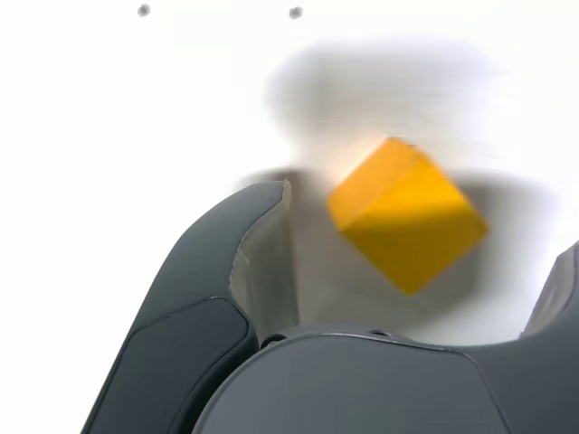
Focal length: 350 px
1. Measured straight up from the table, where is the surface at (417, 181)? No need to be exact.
roughly 0.04 m
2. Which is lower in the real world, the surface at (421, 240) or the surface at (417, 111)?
the surface at (417, 111)
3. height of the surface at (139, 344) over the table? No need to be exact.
roughly 0.10 m
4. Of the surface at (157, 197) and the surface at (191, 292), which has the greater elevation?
the surface at (191, 292)
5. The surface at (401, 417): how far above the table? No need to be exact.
roughly 0.12 m
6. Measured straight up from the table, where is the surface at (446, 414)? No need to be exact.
roughly 0.12 m
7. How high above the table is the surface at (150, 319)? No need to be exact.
roughly 0.09 m
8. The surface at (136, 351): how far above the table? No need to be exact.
roughly 0.10 m
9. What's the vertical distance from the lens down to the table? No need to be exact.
roughly 0.16 m
